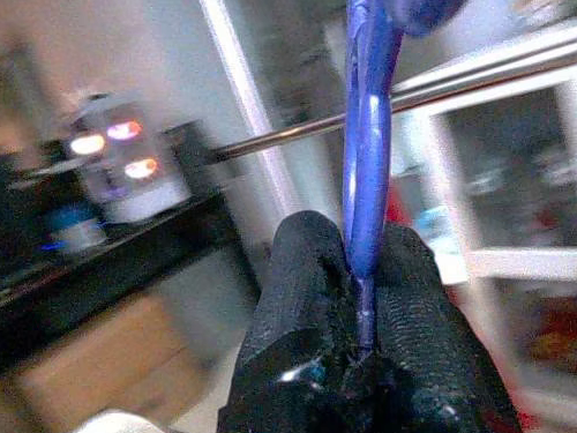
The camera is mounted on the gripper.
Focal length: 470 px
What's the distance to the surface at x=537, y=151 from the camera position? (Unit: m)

0.842

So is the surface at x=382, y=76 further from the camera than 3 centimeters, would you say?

Yes.

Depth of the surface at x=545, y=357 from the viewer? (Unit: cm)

102.0

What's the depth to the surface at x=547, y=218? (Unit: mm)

872

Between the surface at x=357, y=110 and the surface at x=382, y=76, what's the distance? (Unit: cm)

0.8

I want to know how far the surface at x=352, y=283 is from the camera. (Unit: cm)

7.4

